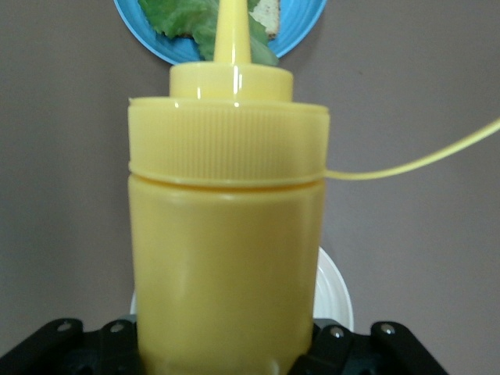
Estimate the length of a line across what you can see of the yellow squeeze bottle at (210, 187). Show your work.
Real size: about 5.4 cm
Endpoints: (129, 187), (324, 187)
Size in pixels = 324 - 129 = 195 px
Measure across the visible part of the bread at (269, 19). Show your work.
Real size: about 2.2 cm
Endpoints: (255, 19), (279, 19)
Size in pixels = 279 - 255 = 24 px
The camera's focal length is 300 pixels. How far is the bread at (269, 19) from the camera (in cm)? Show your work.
Distance = focal length * real size / size in pixels = 300 * 2.2 / 24 = 27.5 cm
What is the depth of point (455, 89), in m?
0.29
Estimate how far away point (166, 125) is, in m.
0.07
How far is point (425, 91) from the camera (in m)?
0.29
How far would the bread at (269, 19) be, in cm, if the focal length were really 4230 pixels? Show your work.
Distance = focal length * real size / size in pixels = 4230 * 2.2 / 24 = 387.8 cm
